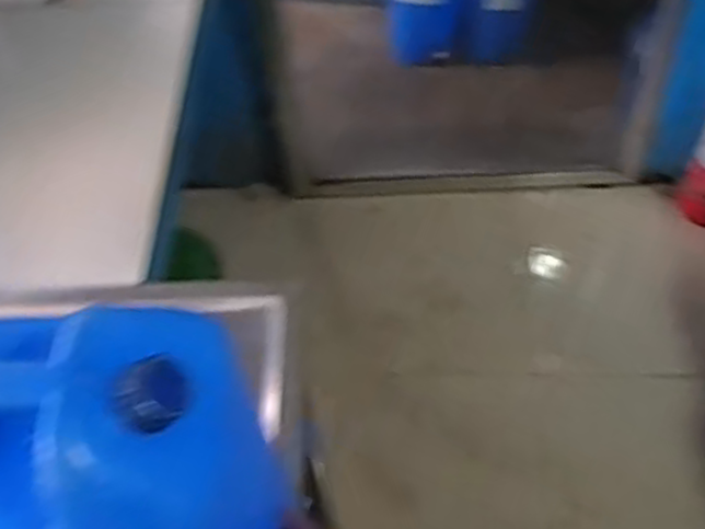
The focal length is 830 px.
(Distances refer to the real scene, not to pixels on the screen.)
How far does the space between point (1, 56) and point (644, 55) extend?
1.258 m

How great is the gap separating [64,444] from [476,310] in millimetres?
1645

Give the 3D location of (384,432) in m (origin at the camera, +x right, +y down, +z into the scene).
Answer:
(0.071, 0.356, 1.810)

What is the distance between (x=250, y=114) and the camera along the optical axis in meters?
1.785

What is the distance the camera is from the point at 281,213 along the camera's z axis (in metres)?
2.086

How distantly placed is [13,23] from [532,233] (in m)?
1.276

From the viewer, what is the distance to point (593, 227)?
2.041 m

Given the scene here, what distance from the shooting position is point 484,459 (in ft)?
5.409

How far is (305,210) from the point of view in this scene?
2.079 meters

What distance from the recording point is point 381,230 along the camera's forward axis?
2052 mm

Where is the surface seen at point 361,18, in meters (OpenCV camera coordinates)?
(0.028, -0.703, 2.304)

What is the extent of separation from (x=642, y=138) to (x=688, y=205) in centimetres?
19.3

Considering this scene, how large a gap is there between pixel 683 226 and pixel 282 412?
139.1cm

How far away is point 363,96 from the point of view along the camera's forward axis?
2333 millimetres

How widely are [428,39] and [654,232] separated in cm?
80.1

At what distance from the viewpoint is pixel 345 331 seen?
6.687 ft

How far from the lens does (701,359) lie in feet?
6.153

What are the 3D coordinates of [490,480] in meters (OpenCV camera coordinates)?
(0.269, 0.413, 1.629)
